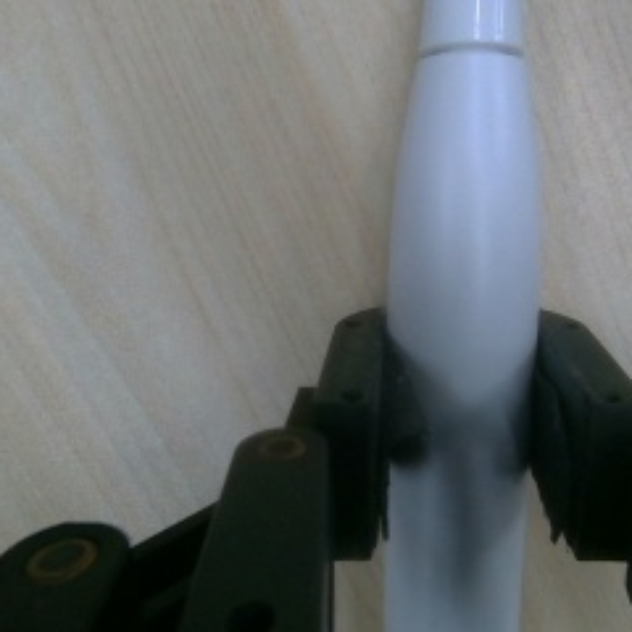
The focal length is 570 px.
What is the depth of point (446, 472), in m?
0.09
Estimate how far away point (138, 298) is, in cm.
11.7
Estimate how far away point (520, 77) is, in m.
0.08
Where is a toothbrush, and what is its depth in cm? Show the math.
Position in the image: (462, 277)
Endpoints: (388, 315), (535, 316)
Apparent size = sqrt((535 - 388)**2 + (316 - 315)**2) = 147 px
Real size ~ 2.3 cm
Distance = focal length * real size / apparent size = 570 * 2.3 / 147 = 8.9 cm
